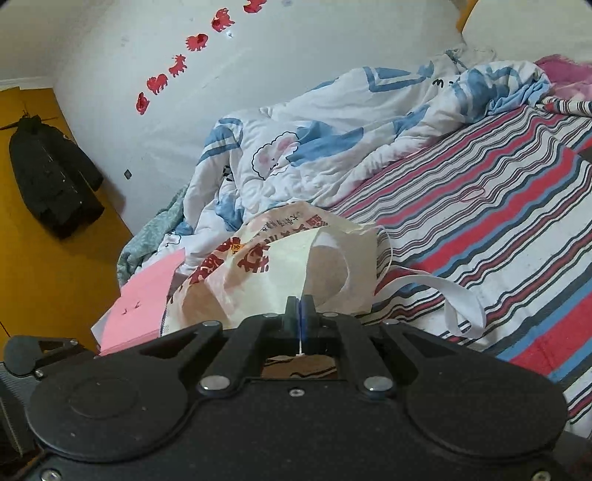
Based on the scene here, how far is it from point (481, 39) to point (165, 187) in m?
2.006

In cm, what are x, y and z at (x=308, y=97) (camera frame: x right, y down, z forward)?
(3.5, -50.0, 86.7)

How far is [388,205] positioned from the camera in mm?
451

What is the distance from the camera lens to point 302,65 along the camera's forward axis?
47.31 inches

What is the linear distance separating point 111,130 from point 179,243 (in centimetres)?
137.8

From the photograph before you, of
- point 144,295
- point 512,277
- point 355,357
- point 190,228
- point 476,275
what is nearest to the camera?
point 355,357

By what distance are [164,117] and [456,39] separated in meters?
1.738

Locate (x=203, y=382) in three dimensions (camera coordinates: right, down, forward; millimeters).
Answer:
(-22, 33, 55)

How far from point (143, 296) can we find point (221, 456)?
75.4 centimetres

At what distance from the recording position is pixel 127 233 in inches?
73.87

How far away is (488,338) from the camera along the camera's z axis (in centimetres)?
14.5

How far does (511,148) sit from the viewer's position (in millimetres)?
303

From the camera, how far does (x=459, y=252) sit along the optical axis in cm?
23.3

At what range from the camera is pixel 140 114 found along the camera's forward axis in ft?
4.832

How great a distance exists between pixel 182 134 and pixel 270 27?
0.832m

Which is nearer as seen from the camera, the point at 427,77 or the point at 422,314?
the point at 422,314

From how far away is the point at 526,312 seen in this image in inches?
5.28

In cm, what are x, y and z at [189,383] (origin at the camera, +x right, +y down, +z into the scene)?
(-2.8, 3.6, 6.0)

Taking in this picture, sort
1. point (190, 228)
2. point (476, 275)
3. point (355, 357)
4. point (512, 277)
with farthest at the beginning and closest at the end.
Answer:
point (190, 228) → point (476, 275) → point (512, 277) → point (355, 357)

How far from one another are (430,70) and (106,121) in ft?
6.651

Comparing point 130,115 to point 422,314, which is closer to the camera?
point 422,314

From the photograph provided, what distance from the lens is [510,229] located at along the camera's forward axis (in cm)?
20.2

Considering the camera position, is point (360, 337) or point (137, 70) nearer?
point (360, 337)
